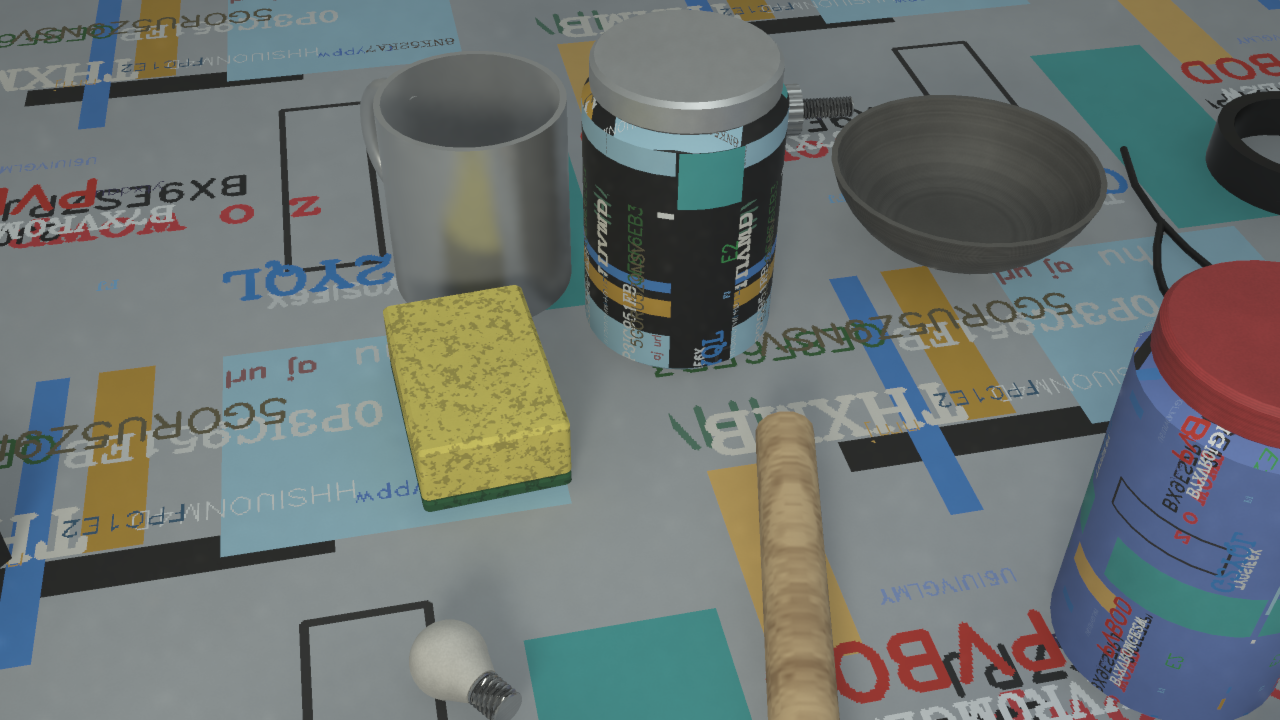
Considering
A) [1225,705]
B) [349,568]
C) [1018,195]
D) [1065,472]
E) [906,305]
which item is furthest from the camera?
[1018,195]

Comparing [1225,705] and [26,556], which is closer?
[1225,705]

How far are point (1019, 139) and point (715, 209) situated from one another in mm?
241

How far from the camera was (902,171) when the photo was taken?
2.394ft

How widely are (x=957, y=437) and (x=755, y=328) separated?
103 millimetres

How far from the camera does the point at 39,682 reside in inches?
19.52

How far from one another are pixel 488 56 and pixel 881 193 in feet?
0.721

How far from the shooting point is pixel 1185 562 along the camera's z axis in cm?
43.5

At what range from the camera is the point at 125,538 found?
0.547m

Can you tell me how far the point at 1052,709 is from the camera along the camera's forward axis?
1.616 feet

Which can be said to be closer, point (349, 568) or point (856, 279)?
point (349, 568)

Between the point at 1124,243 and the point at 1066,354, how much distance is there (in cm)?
10.1

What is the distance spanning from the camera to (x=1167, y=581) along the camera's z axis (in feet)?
1.455

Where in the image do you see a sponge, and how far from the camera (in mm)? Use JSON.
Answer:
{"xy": [477, 398], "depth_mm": 560}

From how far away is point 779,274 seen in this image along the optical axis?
681 millimetres

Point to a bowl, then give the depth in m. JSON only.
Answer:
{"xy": [967, 181], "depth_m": 0.731}

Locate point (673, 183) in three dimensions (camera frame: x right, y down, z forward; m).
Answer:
(0.014, -0.072, 0.552)

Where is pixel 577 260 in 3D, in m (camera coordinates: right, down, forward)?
(-0.032, -0.050, 0.688)

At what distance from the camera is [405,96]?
2.096 ft
